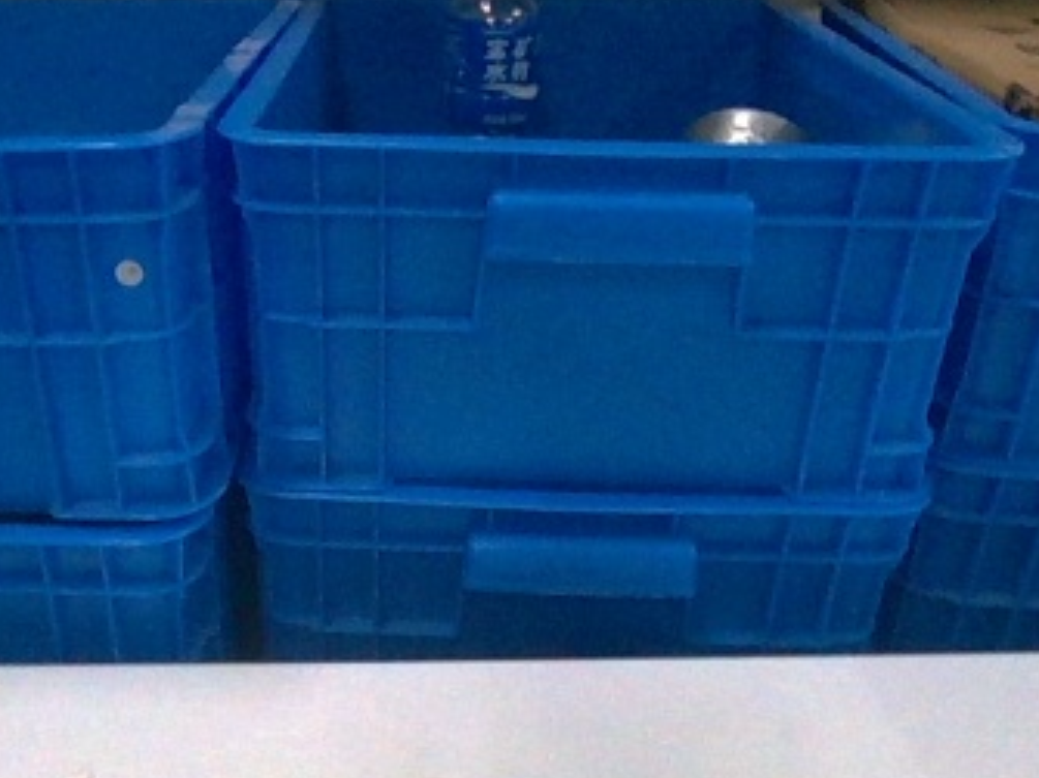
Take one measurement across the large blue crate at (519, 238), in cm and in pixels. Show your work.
True size ≈ 29.3 cm
Opposite edges: (250, 234), (973, 247)
Apparent size = √((973 − 250)² + (247 − 234)²) = 723 px
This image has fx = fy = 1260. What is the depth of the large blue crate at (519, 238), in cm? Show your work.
Depth = focal length × true size / apparent size = 1260 × 29.3 / 723 = 51.1 cm
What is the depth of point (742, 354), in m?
0.529
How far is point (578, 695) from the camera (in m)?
0.523
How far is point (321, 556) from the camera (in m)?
0.583
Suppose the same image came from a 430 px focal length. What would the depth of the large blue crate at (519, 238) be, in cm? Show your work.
Depth = focal length × true size / apparent size = 430 × 29.3 / 723 = 17.4 cm
